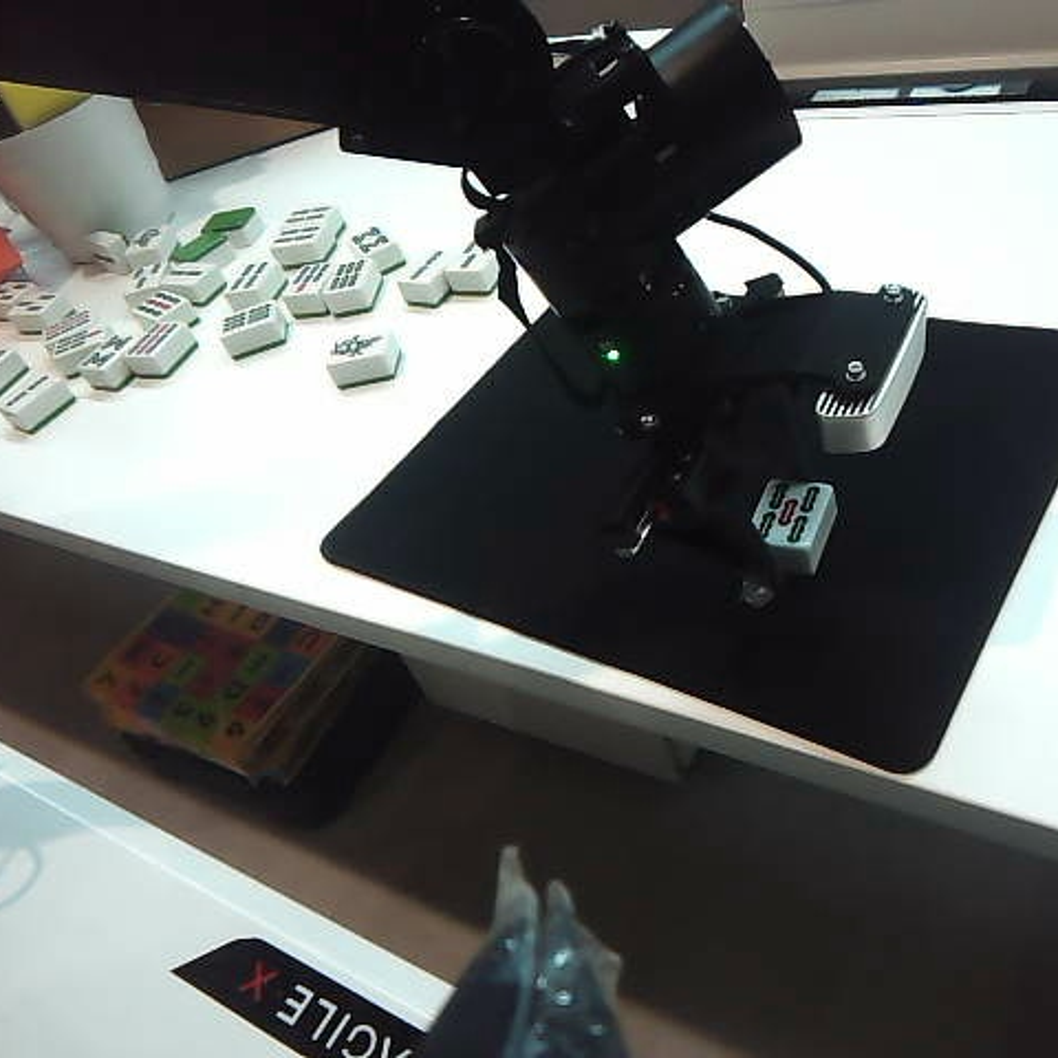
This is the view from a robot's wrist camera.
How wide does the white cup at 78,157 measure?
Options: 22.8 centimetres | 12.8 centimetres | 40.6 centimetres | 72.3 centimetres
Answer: 12.8 centimetres
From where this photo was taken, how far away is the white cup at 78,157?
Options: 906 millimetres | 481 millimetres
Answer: 906 millimetres
